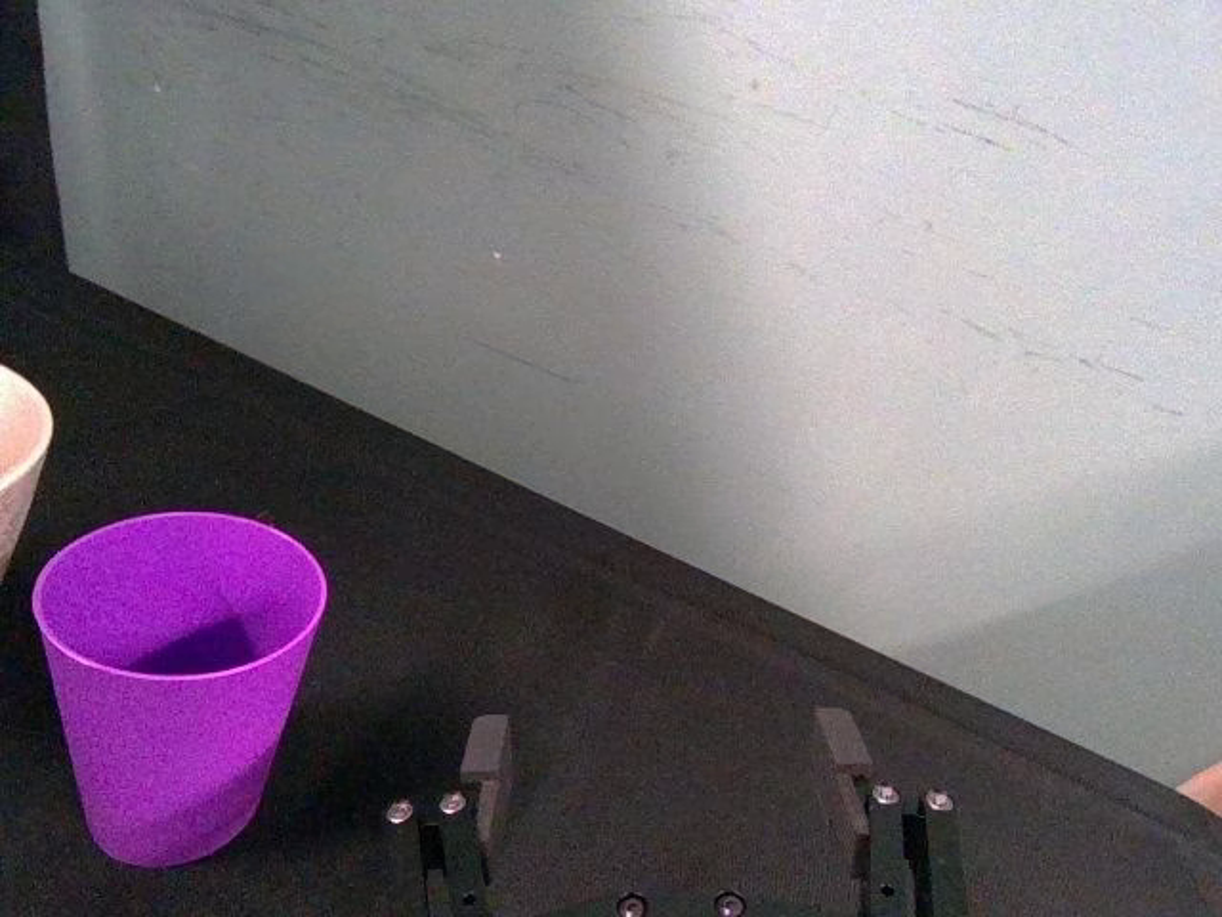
From where this photo was taken, how far away is the cup @ (x=180, y=619)?
The cup @ (x=180, y=619) is at a depth of 22.1 cm.
The cup @ (x=180, y=619) — real length?
Based on the photo, the length of the cup @ (x=180, y=619) is estimated at 9.5 cm.
